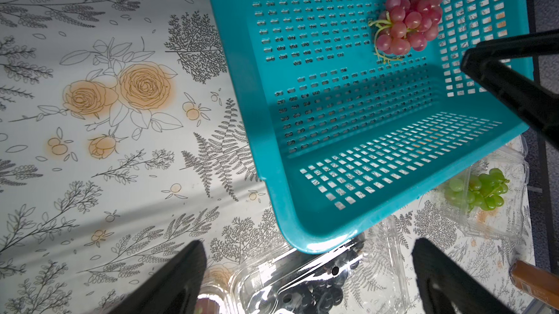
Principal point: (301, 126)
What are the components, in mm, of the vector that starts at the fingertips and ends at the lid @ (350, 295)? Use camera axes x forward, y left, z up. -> 192, -60, -161
